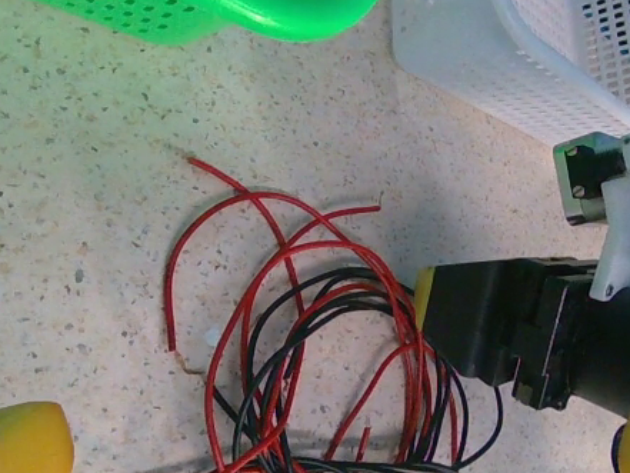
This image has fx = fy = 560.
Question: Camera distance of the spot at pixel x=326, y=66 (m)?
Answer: The camera is 0.330 m from the spot at pixel x=326, y=66.

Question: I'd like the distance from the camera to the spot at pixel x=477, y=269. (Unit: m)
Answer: Looks like 0.260 m.

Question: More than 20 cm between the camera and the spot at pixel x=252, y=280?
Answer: yes

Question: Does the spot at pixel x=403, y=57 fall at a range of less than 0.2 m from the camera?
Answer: no

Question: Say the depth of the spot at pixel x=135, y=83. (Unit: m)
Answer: I'd estimate 0.251 m.

